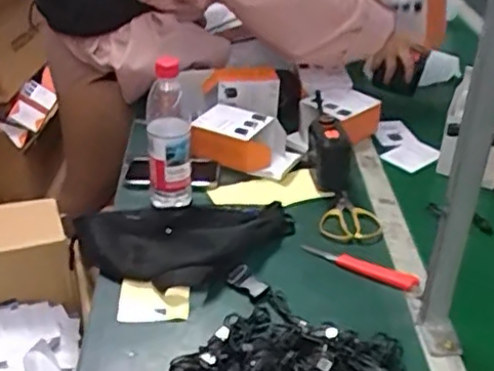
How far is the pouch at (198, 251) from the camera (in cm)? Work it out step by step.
Opposite edges: (75, 239), (295, 227)
True span ≈ 29.9 cm
Span in pixels = √((295 - 75)² + (239 - 227)²) = 220 px
Focal length ≈ 660 px
Distance from the camera = focal length × true span / span in pixels = 660 × 29.9 / 220 = 89.7 cm
